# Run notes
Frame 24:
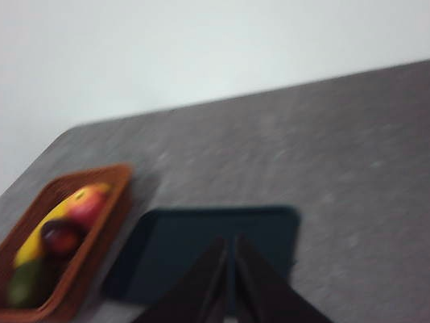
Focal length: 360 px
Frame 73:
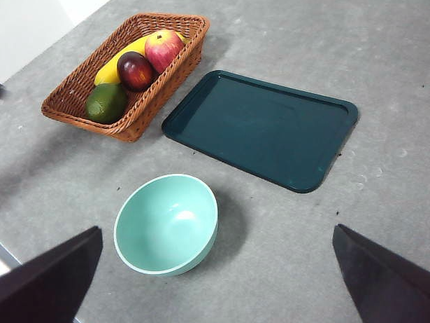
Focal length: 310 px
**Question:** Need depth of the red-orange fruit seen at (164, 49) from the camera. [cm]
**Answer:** 53.7 centimeters

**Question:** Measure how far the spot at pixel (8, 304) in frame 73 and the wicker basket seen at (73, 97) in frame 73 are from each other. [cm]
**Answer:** 55.4 centimeters

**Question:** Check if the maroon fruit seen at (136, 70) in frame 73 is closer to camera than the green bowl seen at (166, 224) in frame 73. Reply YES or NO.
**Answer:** NO

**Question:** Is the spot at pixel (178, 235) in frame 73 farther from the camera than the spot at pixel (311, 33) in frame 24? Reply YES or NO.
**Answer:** NO

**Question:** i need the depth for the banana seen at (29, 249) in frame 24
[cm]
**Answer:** 58.6 centimeters

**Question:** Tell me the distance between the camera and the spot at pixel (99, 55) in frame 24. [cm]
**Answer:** 85.7 centimeters

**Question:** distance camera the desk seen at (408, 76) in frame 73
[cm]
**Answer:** 46.2 centimeters

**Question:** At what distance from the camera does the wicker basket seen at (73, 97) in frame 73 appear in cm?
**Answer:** 56.9 centimeters

